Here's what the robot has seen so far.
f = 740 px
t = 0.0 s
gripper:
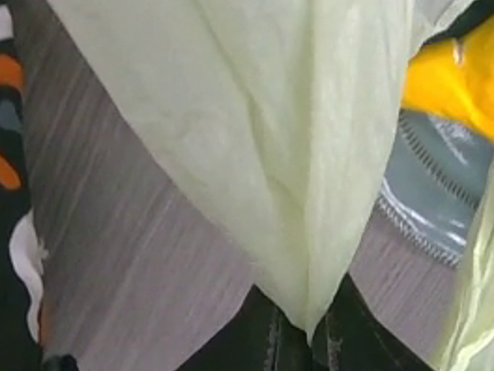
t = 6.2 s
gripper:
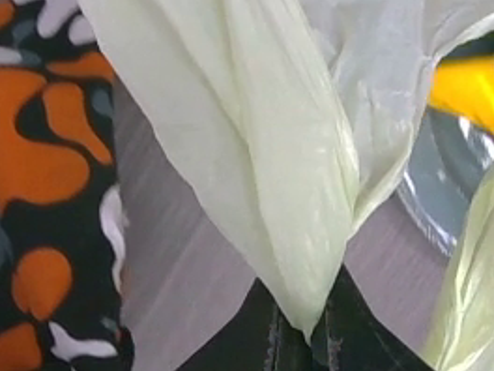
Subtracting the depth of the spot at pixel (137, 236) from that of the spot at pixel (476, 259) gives -0.216 m.
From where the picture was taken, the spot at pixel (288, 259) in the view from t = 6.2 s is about 0.126 m away.
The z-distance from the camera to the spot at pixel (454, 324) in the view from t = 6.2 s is 0.161 m.
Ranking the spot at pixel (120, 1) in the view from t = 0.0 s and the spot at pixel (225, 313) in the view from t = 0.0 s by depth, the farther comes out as the spot at pixel (225, 313) in the view from t = 0.0 s.
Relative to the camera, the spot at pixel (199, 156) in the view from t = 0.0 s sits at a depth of 0.126 m.
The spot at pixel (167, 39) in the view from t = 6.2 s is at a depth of 0.140 m.
